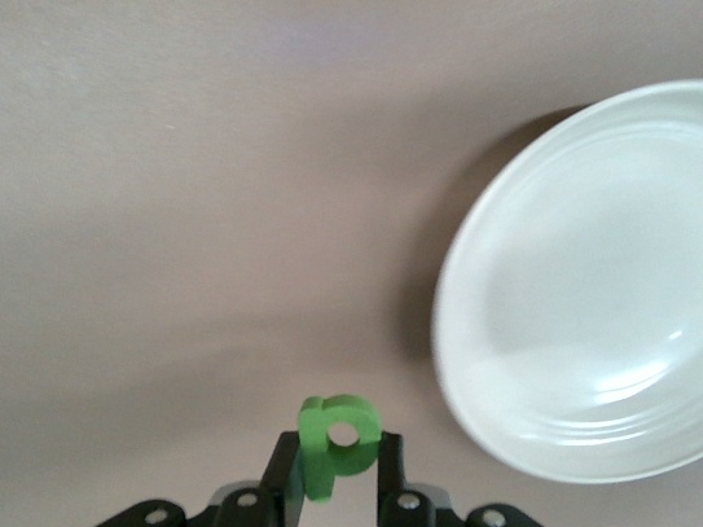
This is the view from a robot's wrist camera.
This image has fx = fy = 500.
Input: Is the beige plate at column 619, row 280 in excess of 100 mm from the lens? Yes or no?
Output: yes
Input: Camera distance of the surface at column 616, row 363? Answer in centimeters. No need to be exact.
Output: Around 25 cm.
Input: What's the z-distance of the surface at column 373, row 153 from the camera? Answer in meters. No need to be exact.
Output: Maybe 0.22 m.
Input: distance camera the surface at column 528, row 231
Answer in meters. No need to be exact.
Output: Looks like 0.23 m.
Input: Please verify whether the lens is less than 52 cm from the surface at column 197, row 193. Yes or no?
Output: yes
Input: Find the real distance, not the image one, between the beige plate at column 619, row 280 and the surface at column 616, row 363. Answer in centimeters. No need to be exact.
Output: 5 cm
